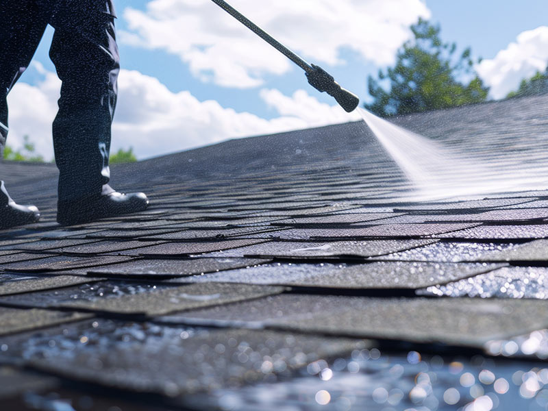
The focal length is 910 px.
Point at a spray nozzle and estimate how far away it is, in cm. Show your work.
Position in the image: (331, 88)
Edge pixels: (307, 70), (355, 107)
Apparent size = √((355 - 307)² + (107 - 70)²) = 61 px
Actual size ≈ 14.0 cm
Depth = focal length · actual size / apparent size = 910 · 14.0 / 61 = 208.9 cm
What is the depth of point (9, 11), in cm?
194.4
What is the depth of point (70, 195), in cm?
203.4
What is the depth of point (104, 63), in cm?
196.2
